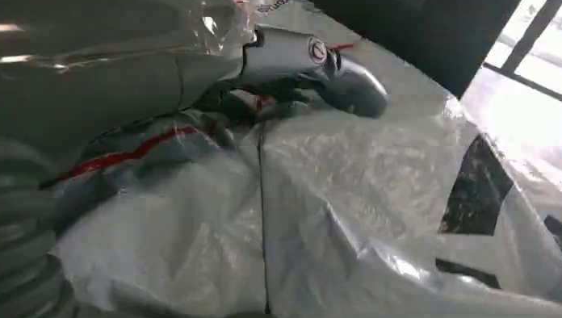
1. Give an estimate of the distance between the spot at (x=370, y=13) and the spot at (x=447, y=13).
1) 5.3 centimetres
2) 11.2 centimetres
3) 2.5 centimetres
1)
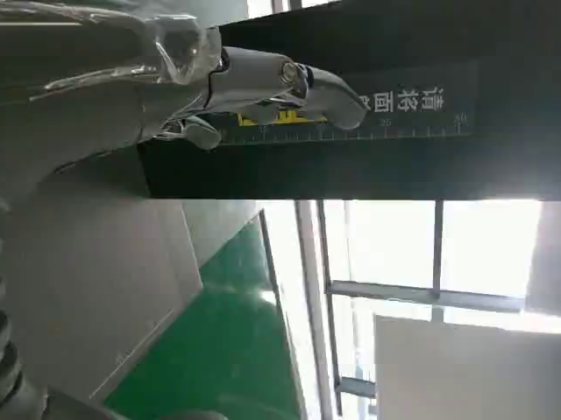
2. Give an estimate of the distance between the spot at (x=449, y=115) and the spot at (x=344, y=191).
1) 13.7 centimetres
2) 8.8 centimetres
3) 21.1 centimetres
2)
